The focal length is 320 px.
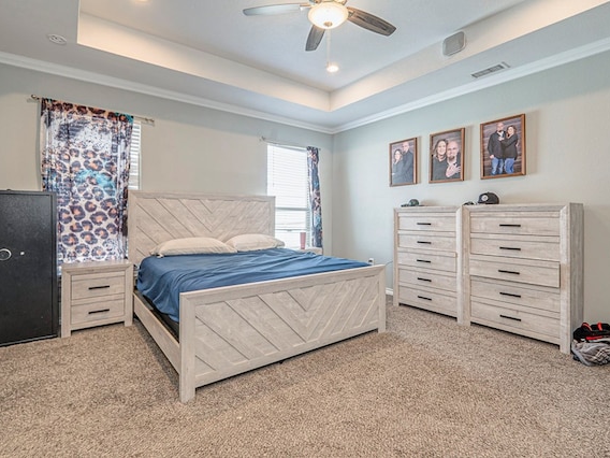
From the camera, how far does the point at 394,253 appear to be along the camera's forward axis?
4.06 meters

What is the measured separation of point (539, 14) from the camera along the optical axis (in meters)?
2.55

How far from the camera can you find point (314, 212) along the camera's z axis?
205 inches

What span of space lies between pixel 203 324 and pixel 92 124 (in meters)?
2.76

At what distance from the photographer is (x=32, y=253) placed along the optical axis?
9.20 feet

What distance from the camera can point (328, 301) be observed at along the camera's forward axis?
2.65 m

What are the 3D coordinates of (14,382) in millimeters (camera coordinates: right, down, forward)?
(-1933, 1018, 2155)

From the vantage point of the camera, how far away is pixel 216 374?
2.07 meters

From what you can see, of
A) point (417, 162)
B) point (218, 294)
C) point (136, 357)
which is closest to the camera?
point (218, 294)

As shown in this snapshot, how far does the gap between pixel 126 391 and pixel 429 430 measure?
5.94 feet

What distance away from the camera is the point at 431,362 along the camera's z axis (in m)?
2.45

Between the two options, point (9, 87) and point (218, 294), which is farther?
point (9, 87)

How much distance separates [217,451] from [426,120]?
4.11 metres

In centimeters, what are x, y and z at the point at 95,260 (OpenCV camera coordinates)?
(-222, 33, 342)

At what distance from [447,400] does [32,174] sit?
13.4 feet

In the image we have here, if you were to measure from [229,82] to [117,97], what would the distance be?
49.3 inches

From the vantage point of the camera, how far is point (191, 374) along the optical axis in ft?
6.41

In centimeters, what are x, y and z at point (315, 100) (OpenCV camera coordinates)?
(14, -179, 447)

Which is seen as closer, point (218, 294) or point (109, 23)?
point (218, 294)

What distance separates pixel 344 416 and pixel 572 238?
2413 millimetres

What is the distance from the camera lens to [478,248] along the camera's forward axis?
324 centimetres

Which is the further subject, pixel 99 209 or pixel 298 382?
pixel 99 209

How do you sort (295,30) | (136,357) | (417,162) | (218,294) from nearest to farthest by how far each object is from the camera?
(218,294) < (136,357) < (295,30) < (417,162)
